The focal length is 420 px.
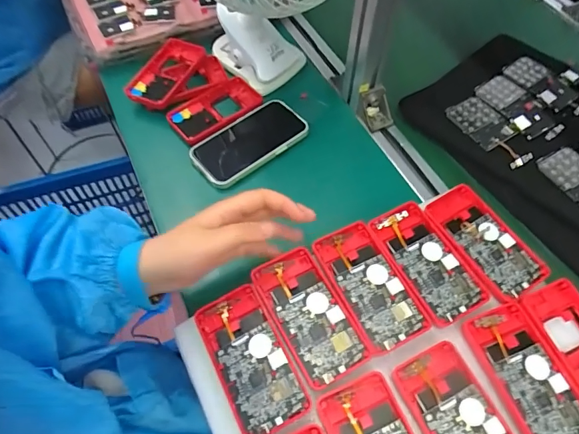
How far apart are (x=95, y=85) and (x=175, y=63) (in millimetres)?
422

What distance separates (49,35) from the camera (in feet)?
2.692

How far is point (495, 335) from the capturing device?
371 millimetres

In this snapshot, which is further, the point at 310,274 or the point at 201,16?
the point at 201,16

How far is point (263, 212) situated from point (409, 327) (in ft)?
0.553

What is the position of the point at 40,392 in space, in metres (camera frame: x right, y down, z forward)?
(-0.162, 0.115, 0.272)

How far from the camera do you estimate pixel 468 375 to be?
0.351 meters

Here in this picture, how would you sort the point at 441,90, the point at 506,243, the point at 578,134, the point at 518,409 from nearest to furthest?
the point at 518,409 → the point at 506,243 → the point at 578,134 → the point at 441,90

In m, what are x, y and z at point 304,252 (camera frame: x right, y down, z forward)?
(0.015, 0.035, 0.407)

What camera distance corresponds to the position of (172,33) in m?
0.618

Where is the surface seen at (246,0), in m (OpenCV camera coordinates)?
(-0.050, -0.249, 0.477)

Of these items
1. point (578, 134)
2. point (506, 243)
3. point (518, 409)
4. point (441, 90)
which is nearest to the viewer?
point (518, 409)

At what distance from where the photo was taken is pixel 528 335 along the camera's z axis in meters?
0.375

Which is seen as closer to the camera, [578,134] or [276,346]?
[276,346]

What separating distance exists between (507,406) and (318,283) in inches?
7.27

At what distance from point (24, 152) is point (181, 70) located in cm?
94.8

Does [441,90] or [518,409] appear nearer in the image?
[518,409]

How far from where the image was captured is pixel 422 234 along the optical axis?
0.424m

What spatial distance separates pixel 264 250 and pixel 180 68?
0.327 m

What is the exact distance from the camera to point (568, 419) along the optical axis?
1.107 feet

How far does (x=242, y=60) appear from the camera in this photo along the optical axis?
1.911ft

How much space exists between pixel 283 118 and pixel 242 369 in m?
0.378

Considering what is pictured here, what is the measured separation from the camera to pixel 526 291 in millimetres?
394
